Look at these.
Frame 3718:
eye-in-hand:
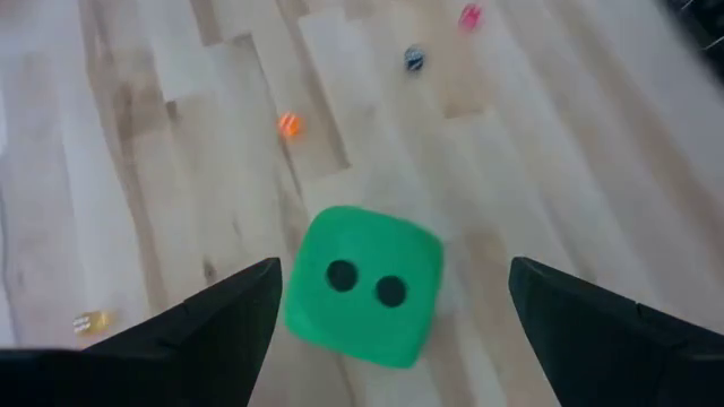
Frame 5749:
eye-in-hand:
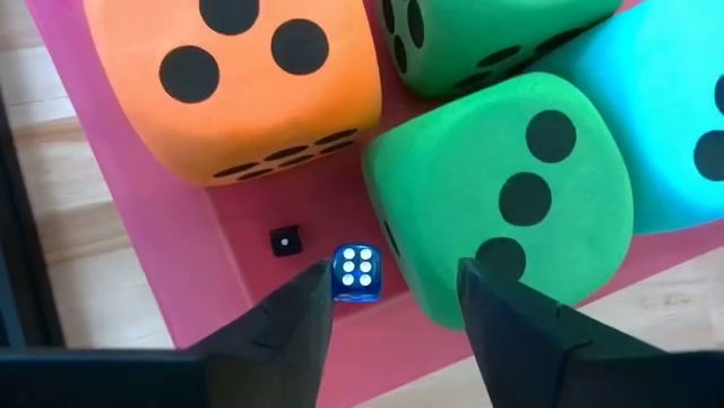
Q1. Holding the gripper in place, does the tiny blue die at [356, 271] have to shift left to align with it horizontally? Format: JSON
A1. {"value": false}

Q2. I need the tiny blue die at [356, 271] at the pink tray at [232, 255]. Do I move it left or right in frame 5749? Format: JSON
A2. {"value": "left"}

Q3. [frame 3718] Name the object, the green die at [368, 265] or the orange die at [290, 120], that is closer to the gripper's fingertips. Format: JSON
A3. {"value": "green die"}

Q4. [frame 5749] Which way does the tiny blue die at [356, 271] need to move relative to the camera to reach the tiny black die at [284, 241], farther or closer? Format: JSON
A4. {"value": "farther"}

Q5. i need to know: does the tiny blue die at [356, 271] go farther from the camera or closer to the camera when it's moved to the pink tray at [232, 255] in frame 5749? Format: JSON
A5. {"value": "farther"}

